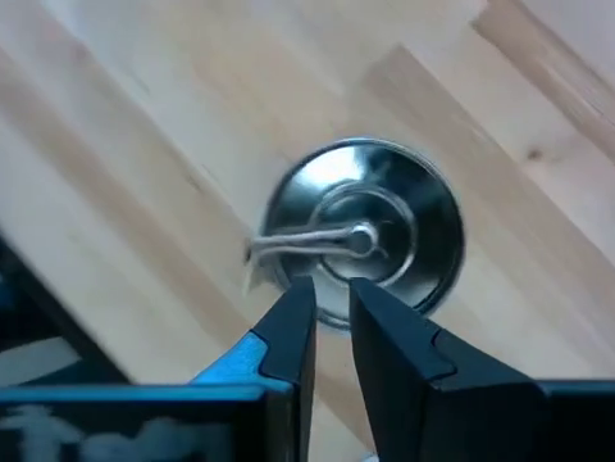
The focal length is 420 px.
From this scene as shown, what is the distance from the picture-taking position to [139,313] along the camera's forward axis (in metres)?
0.279

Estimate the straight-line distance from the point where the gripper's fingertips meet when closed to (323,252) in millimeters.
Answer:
46

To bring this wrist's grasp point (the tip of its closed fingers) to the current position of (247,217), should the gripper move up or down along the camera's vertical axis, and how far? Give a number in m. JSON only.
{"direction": "up", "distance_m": 0.026}

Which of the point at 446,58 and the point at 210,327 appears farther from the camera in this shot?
the point at 210,327

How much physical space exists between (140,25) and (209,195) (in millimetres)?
111

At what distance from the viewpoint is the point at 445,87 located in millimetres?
224

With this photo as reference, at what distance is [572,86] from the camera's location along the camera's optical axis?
21.3 centimetres

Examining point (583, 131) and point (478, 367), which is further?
point (583, 131)

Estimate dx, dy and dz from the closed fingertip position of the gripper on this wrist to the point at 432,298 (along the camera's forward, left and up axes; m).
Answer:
(0.047, -0.038, -0.007)

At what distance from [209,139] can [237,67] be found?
4.5cm

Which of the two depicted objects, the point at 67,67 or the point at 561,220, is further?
the point at 67,67

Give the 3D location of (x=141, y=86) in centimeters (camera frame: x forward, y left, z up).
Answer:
(25.4, 10.3, 8.9)

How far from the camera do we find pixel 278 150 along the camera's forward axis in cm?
24.5

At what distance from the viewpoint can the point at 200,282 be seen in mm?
267

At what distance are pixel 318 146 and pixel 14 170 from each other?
0.692 ft

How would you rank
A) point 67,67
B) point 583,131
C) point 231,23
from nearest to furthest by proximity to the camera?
point 583,131 < point 231,23 < point 67,67

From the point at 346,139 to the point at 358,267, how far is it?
4.05 inches

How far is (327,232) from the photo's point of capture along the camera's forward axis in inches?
5.94

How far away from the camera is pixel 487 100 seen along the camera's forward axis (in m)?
0.221

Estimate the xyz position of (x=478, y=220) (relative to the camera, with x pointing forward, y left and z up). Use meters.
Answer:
(0.231, -0.094, 0.006)

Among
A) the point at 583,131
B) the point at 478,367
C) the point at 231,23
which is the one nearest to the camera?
the point at 478,367

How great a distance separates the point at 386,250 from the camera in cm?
15.6

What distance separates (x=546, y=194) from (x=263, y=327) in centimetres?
20.4

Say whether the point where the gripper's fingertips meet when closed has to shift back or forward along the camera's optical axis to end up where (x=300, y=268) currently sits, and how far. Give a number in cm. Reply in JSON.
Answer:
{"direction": "forward", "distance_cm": 5.2}

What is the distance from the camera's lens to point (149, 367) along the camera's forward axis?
284 mm

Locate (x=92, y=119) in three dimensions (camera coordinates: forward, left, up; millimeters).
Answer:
(263, 138, 71)

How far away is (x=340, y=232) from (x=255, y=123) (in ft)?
0.399
